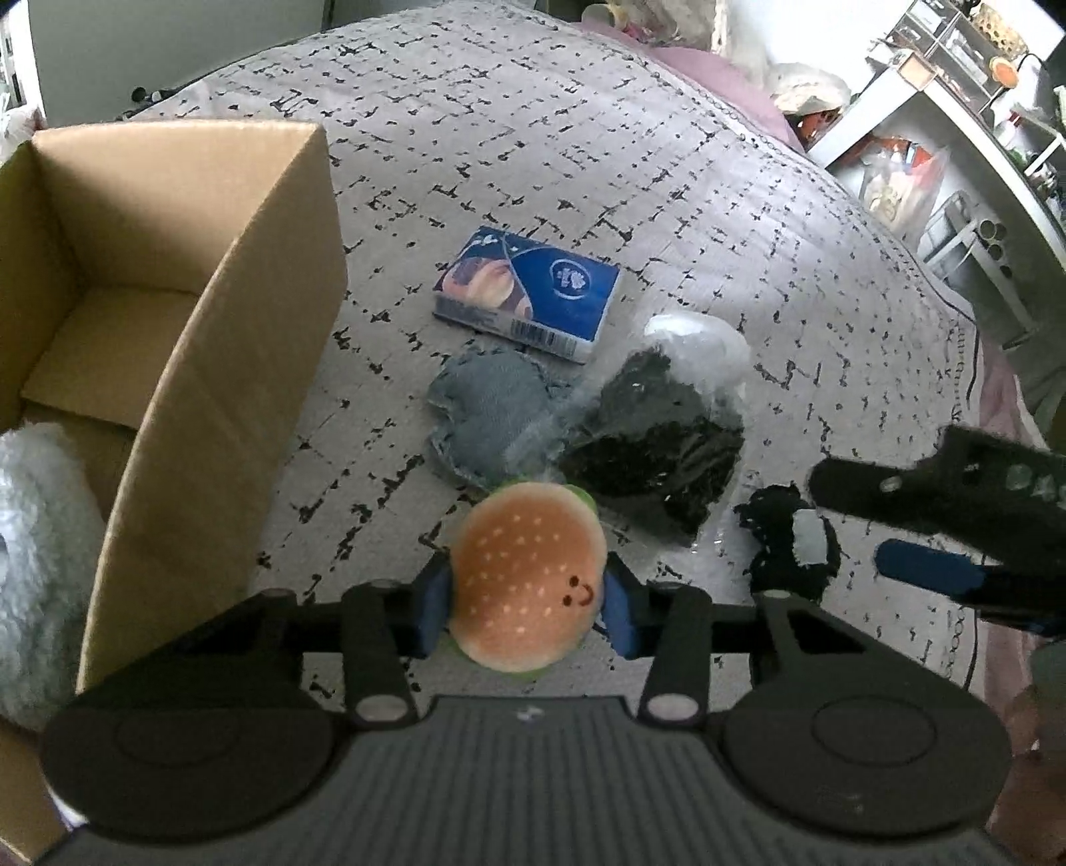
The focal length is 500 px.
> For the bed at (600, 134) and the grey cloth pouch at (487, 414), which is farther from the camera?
the bed
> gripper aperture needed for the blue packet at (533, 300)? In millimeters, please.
around 70 millimeters
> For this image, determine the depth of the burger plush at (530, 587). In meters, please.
around 0.122 meters
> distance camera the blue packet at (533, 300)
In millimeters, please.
around 197 millimeters
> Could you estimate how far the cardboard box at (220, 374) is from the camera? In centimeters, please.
around 9.6 centimeters
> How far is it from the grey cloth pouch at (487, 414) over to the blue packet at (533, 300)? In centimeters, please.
around 5.4 centimeters
